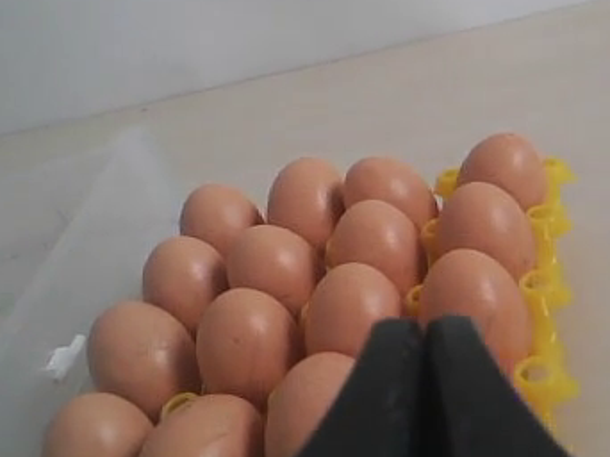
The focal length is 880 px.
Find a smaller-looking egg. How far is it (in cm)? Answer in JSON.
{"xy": [304, 397], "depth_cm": 30.5}
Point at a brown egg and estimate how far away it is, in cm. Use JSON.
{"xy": [95, 440], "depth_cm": 32.6}
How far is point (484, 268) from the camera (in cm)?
33.5
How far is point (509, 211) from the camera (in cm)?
36.8
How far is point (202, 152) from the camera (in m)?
0.664
